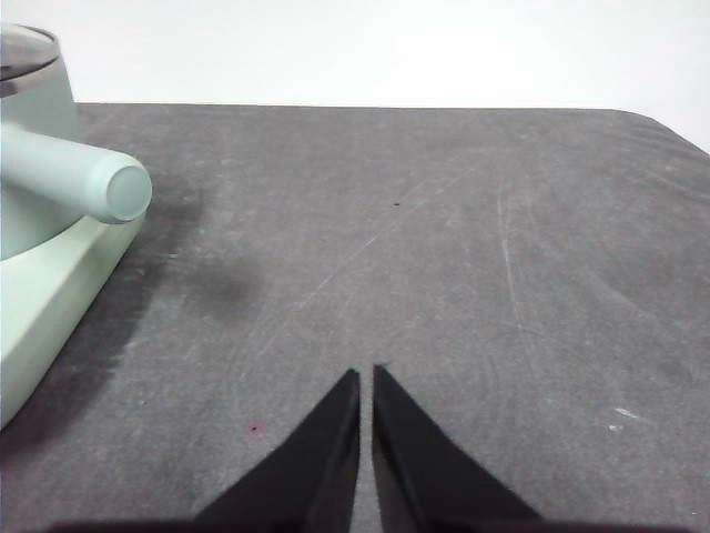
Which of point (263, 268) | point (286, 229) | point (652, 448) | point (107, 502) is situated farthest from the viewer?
point (286, 229)

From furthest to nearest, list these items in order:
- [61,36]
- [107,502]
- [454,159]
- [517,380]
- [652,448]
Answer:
[61,36] → [454,159] → [517,380] → [652,448] → [107,502]

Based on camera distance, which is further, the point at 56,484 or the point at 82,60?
the point at 82,60

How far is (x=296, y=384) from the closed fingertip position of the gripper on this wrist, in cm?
15.8

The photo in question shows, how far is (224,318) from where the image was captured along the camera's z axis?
1.034ft

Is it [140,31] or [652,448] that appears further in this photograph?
[140,31]

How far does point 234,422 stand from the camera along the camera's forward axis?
0.25 meters

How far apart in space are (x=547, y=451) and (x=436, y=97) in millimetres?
549

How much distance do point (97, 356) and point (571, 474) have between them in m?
0.26

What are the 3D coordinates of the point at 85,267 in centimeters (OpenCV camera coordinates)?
(-15.2, 0.1, 27.5)

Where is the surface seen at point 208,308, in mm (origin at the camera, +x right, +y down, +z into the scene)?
(-101, 28, 323)

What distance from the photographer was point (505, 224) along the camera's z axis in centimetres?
43.0

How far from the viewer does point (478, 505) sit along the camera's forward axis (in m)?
0.07

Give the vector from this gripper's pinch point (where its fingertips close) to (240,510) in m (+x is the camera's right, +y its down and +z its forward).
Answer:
(-0.018, 0.004, -0.055)

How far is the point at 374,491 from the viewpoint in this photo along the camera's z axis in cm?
22.4

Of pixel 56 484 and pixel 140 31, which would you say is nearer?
pixel 56 484

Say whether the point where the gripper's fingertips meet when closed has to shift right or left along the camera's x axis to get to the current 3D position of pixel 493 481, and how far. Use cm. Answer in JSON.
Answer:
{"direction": "right", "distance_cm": 1.8}

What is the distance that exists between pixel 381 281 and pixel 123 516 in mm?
206

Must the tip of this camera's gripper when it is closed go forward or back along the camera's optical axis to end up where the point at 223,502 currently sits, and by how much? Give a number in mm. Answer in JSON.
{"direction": "back", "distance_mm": 53}

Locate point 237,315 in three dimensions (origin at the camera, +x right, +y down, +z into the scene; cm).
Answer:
(-8.0, 3.2, 31.8)

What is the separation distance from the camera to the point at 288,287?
0.34 metres

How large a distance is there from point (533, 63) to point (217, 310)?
0.56 m

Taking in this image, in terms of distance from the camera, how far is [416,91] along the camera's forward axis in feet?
2.24

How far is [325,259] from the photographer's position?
375 millimetres

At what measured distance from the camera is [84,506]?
212mm

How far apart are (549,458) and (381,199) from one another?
0.908ft

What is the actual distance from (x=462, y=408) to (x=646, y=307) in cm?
16.7
